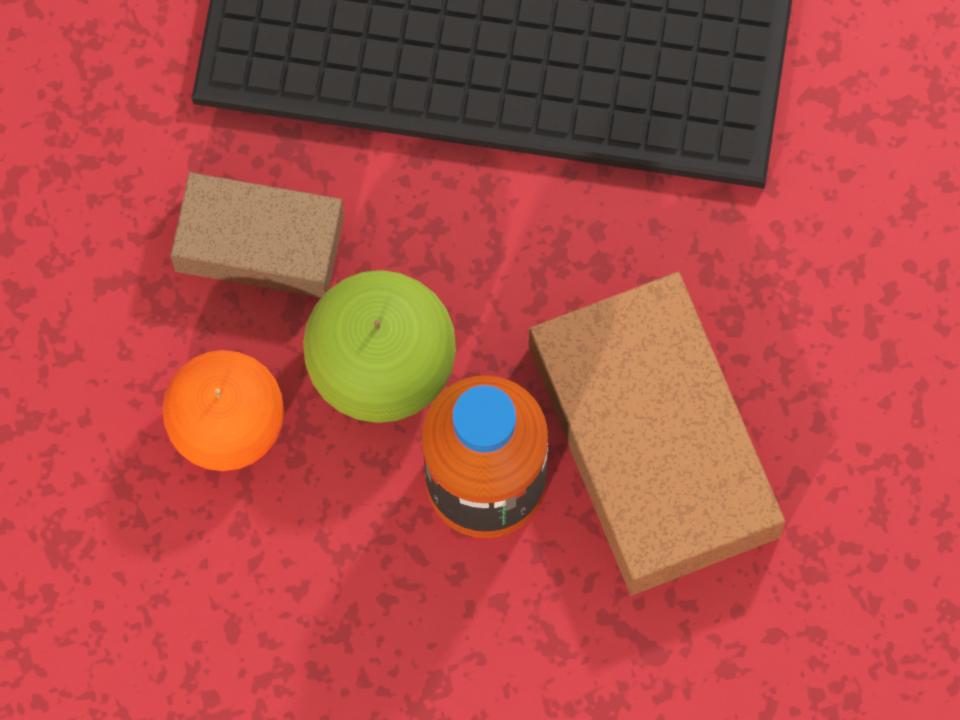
Q: distance camera the bottle @ <485, 456>
I need it in metres. Number only.
A: 1.86
Q: If you measured straight from the bottle @ <485, 456> to the box @ <655, 433> with a ruler, what would you get (metres)? Number only.
A: 0.11
Q: Distance of the box @ <655, 433> from the lens (metres)? Number only.
A: 1.94
Q: How far apart, point to point, are the spot at pixel <465, 487> and the spot at pixel <758, 378> (metres)? Number only.
A: 0.19
Q: is the spot at pixel <210, 136> closer than 3m to the camera
A: yes
